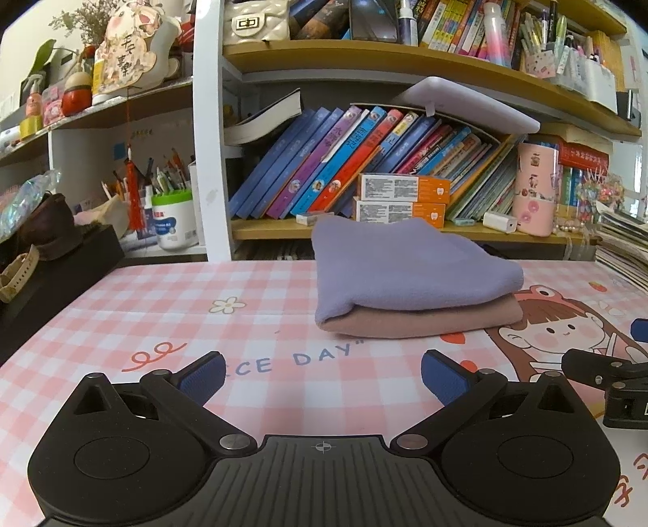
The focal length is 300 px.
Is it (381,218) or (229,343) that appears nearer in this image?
(229,343)

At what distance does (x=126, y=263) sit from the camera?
0.490m

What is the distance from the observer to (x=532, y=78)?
1.104ft

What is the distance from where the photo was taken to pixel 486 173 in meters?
0.474

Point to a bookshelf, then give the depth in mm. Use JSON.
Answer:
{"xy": [270, 230], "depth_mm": 445}

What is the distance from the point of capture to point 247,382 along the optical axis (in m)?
0.207

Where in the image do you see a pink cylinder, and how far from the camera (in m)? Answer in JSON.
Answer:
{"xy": [535, 189], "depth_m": 0.411}

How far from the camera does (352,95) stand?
480 mm

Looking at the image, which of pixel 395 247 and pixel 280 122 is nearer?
pixel 395 247

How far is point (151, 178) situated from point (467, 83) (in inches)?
26.65

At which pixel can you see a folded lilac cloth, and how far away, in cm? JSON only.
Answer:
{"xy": [409, 268], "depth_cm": 25.8}

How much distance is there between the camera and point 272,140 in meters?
0.471

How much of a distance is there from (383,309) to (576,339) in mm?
216

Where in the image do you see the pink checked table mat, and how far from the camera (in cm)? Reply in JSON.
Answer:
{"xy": [162, 308], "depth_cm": 30.7}

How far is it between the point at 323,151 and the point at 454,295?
13.33 inches

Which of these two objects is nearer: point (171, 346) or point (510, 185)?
point (171, 346)

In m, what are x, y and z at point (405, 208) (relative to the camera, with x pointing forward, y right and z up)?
(0.445, 0.124, 0.109)

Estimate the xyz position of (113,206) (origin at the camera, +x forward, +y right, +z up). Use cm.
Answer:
(48.8, -42.6, 14.8)

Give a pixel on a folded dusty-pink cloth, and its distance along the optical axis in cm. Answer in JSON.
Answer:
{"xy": [425, 322], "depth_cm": 24.5}

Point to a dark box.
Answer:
(49, 276)

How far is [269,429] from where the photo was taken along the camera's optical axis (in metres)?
0.168

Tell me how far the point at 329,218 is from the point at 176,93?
1.214ft

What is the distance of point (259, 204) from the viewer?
0.495 metres
